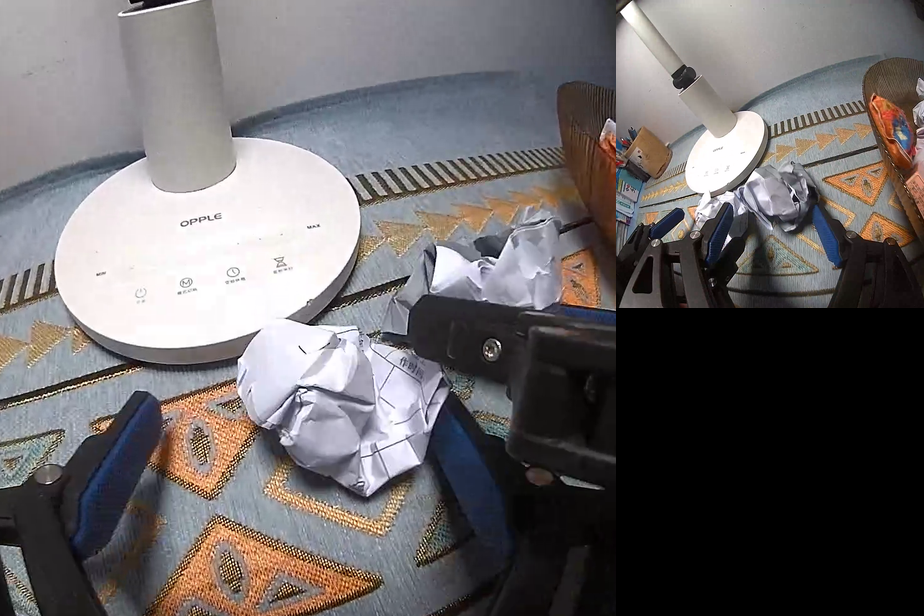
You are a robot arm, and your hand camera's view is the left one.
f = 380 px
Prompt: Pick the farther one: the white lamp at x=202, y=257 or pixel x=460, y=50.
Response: Given the white lamp at x=202, y=257 and pixel x=460, y=50, the farther one from the lens is pixel x=460, y=50.

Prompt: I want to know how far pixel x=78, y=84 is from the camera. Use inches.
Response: Along the camera's viewing axis, pixel x=78, y=84 is 7.3 inches out.

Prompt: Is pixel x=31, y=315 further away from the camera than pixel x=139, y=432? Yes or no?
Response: Yes.

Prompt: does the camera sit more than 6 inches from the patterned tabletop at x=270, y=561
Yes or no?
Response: No.

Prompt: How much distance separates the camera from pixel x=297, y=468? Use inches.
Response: The distance between the lens and pixel x=297, y=468 is 4.9 inches.

